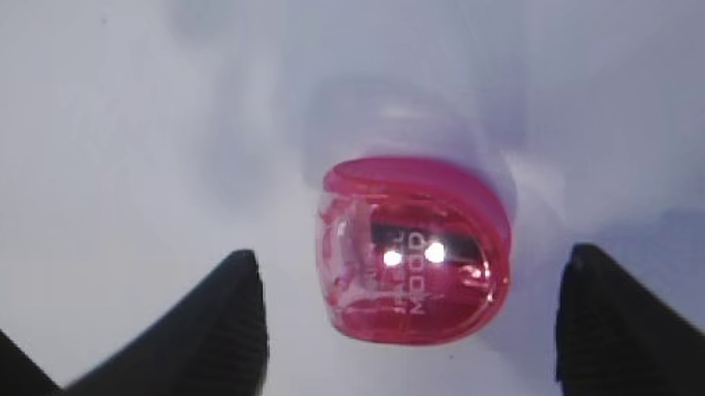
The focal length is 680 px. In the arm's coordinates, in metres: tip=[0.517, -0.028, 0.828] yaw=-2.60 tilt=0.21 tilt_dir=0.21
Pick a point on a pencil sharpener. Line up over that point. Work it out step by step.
Pencil sharpener: pixel (413, 267)
Where the gripper would land: (420, 224)
Gap right in the picture ≈ -0.001 m
Gap up in the picture ≈ -0.009 m
Picture right, in the arm's axes = (cos(yaw), sin(yaw)) = (cos(-2.60), sin(-2.60)) = (-0.857, -0.516)
Picture up, in the arm's axes = (-sin(yaw), cos(yaw)) = (0.516, -0.857)
Move = gap right * picture right + gap up * picture up = -0.001 * (-0.857, -0.516) + (-0.009) * (0.516, -0.857) = (-0.004, 0.008) m
Target = tip + move = (0.517, -0.028) + (-0.004, 0.008) = (0.513, -0.020) m
Length of the move = sqrt((-0.004)^2 + 0.008^2) = 0.009 m
Already lined up (within 0.02 m)? 0.009 < 0.02, so yes
